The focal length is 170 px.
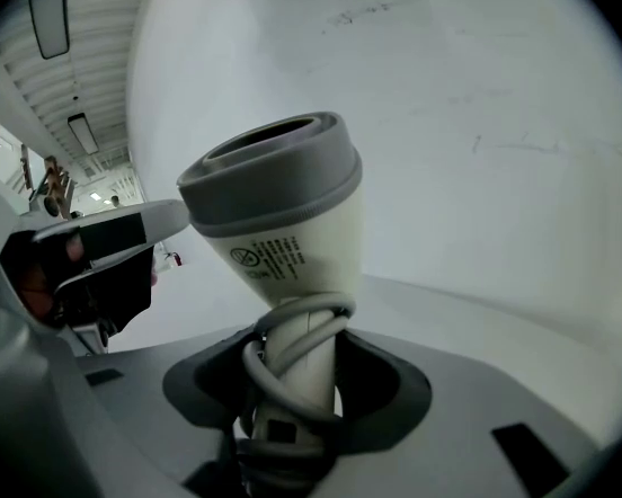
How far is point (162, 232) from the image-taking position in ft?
0.32

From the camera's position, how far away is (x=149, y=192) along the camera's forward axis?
1354 mm

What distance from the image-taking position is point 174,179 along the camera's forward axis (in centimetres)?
63.1

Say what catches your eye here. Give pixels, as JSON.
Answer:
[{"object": "hair dryer", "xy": [280, 223]}]

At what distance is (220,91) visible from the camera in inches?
9.43

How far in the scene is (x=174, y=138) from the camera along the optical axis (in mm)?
442
